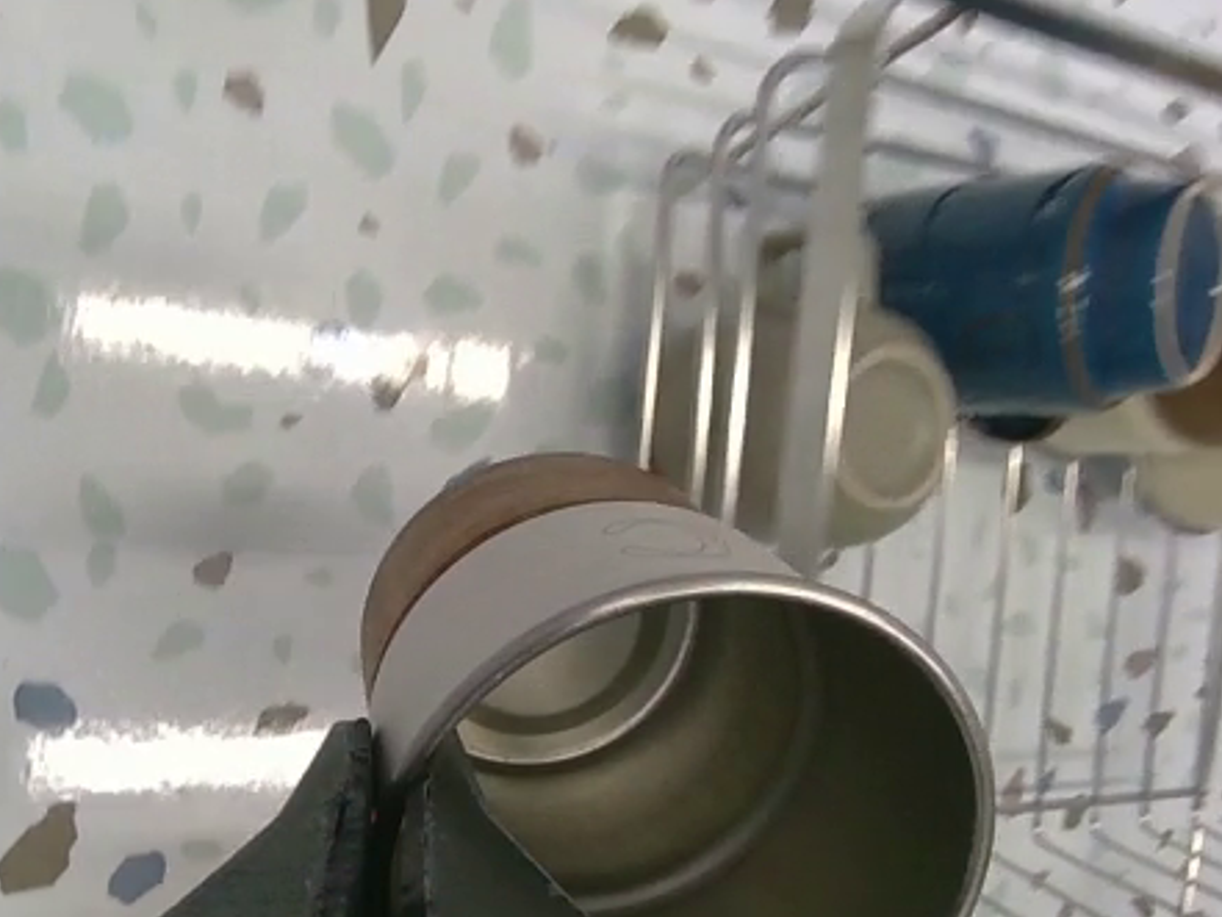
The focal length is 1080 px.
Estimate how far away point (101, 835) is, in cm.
27.4
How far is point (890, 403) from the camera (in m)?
0.259
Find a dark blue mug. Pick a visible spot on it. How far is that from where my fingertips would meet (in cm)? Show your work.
Where the fingertips would meet: at (404, 739), depth ≈ 14.8 cm
Dark blue mug: at (1065, 289), depth ≈ 26.0 cm
Ahead = object depth − fingertip depth = 26.0 − 14.8 = 11.2 cm
Right of the fingertips ≈ 15.4 cm
Down from the fingertips ≈ -9.0 cm
Total distance = √(ahead² + right² + down²) = √(11.2² + 15.4² + (-9.0)²) = 21.1 cm
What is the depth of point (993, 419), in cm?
33.2
